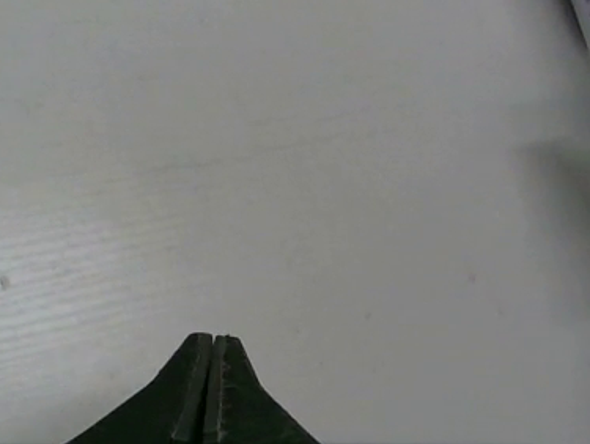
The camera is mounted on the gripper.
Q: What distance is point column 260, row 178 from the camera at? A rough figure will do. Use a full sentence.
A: Point column 260, row 178 sits 28 centimetres from the camera.
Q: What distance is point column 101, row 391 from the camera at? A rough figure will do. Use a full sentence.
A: Point column 101, row 391 sits 22 centimetres from the camera.
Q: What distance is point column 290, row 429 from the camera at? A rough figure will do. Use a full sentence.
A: Point column 290, row 429 sits 9 centimetres from the camera.
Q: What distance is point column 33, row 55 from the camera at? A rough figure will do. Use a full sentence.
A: Point column 33, row 55 sits 26 centimetres from the camera.
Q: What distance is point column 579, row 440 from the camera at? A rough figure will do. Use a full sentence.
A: Point column 579, row 440 sits 30 centimetres from the camera.
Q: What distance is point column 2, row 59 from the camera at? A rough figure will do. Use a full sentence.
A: Point column 2, row 59 sits 25 centimetres from the camera.
